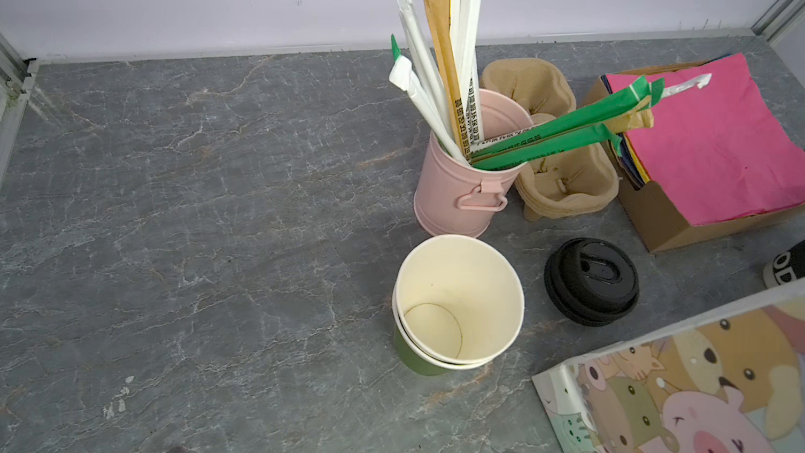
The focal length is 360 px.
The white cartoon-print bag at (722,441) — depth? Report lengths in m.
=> Somewhere near 0.188 m.
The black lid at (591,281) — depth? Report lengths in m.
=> Somewhere near 0.360 m.
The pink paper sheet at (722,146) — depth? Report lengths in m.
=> Somewhere near 0.424 m.
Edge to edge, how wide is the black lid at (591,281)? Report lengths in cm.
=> Looks like 8.9 cm.
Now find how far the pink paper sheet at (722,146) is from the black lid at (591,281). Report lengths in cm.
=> 25.2 cm or so.
